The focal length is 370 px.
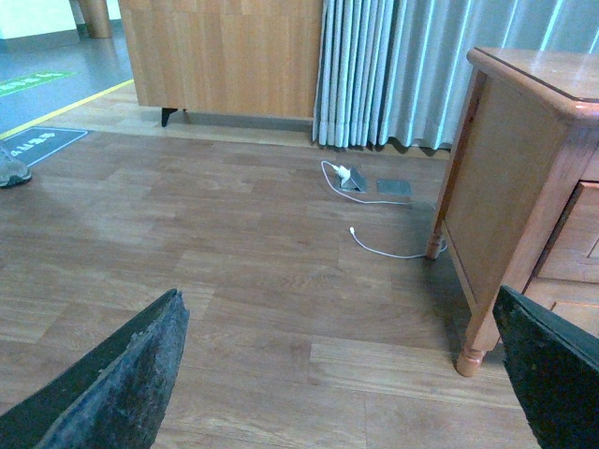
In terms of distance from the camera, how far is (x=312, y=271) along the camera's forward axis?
3.213 feet

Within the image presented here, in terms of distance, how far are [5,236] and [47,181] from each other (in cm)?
34.2

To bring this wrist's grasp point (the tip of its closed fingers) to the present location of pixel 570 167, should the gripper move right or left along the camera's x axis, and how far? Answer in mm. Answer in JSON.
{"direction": "right", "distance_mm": 321}

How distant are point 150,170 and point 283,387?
3.468 feet

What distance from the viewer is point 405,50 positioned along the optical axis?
4.855 feet

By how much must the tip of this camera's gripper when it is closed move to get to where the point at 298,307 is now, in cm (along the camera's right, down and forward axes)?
(-1.2, 15.9, 77.0)

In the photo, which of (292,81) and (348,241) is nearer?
(348,241)

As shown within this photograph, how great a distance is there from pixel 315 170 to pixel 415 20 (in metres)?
0.686

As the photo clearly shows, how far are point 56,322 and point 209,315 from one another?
330mm

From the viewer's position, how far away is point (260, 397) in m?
0.672

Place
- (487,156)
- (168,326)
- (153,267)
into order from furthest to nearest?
(153,267), (487,156), (168,326)

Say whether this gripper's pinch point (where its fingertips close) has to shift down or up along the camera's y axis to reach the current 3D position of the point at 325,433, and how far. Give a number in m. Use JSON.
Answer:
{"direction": "down", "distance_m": 0.319}

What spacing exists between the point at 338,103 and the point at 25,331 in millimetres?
1309

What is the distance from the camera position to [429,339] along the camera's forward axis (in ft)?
2.626

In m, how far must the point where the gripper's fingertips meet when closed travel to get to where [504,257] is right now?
0.546

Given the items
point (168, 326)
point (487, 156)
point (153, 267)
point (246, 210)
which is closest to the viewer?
point (168, 326)

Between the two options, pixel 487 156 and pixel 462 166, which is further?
pixel 462 166

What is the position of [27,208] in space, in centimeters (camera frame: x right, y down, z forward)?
(-86.9, -6.9, 118.3)

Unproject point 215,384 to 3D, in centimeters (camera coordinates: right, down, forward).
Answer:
(-15.5, 28.8, 69.0)

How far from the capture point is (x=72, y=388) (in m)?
0.066

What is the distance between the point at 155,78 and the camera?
1.736 meters

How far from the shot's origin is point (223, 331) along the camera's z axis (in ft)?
2.631

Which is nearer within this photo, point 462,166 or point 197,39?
point 462,166

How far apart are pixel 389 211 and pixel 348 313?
0.500 m

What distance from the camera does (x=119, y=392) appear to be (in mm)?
72

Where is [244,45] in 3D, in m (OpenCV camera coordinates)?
(-0.236, -0.796, 1.603)

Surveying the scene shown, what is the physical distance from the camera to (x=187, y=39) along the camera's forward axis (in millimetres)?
1620
